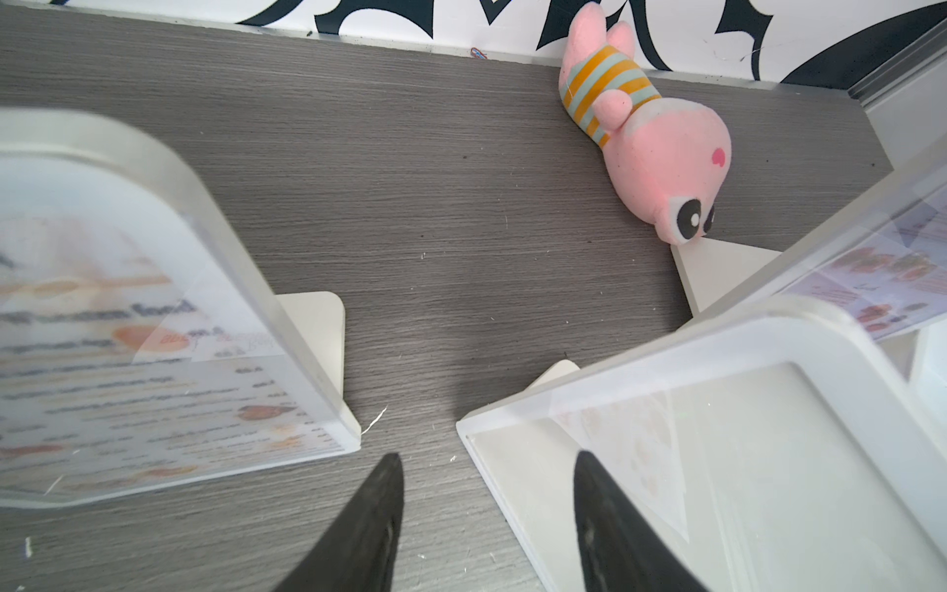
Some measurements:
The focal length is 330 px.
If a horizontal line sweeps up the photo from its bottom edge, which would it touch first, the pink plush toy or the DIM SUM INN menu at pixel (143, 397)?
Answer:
the DIM SUM INN menu
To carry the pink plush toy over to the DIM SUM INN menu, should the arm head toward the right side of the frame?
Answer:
no
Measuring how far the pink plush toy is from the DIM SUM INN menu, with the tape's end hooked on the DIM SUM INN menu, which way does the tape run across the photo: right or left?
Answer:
right
